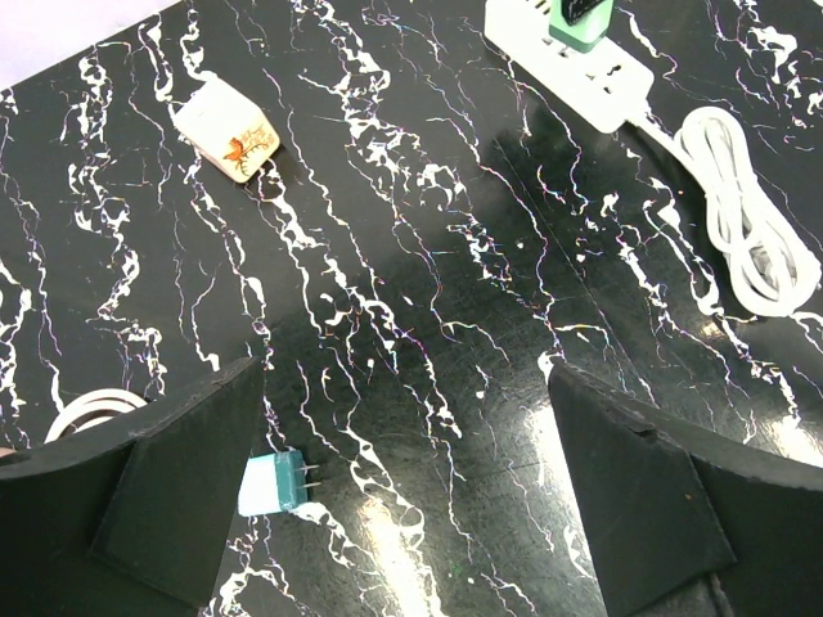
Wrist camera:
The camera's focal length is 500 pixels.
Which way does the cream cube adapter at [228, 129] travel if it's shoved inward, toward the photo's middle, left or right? Right.
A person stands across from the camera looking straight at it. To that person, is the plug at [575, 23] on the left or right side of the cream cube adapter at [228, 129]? Left.
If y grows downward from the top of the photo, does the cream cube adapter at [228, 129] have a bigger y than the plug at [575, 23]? Yes.
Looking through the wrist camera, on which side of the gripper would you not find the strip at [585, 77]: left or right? Left.
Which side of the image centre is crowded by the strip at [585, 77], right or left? Right.
